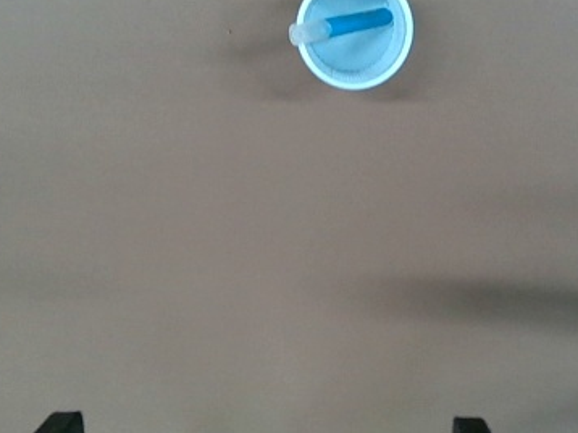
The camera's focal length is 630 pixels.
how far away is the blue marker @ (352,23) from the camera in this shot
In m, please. 0.511
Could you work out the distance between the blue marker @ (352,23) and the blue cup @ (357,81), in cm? 5.2
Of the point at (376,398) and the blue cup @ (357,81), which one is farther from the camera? point at (376,398)
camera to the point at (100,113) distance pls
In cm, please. 60.7
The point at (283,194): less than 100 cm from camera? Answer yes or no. Yes
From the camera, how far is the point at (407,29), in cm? 47.7
